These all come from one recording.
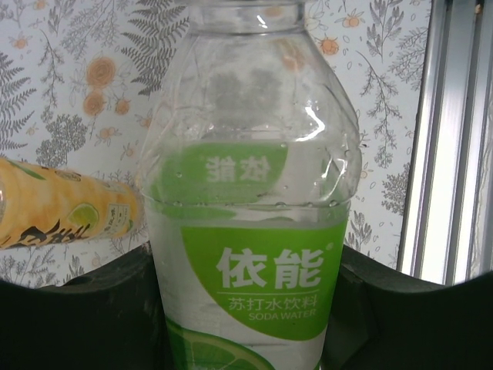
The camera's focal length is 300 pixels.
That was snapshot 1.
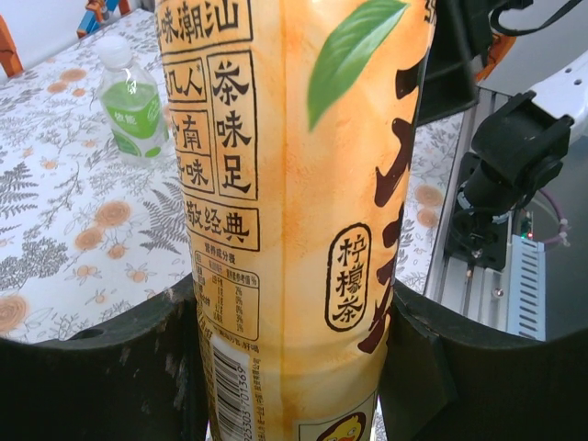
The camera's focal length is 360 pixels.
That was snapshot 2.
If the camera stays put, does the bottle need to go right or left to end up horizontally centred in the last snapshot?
right

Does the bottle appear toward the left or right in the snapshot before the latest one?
left

